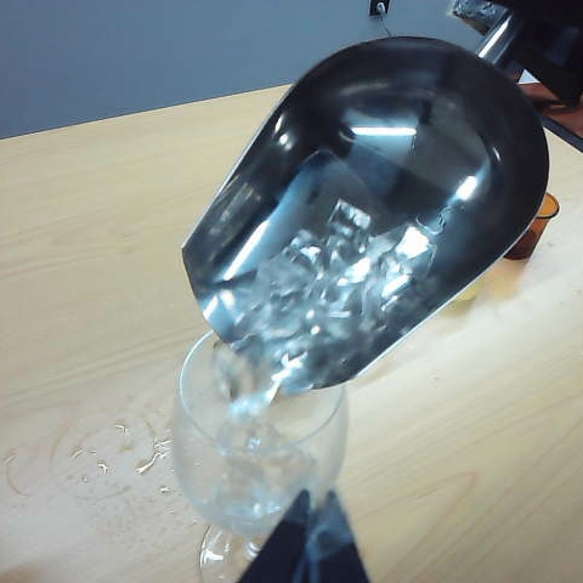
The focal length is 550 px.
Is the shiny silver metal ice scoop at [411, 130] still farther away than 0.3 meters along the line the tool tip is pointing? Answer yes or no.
No.
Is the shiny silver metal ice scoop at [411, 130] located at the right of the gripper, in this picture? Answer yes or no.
Yes.
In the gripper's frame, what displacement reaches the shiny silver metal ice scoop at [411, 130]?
Right 0.027 meters, then up 0.021 meters, then forward 0.195 meters.
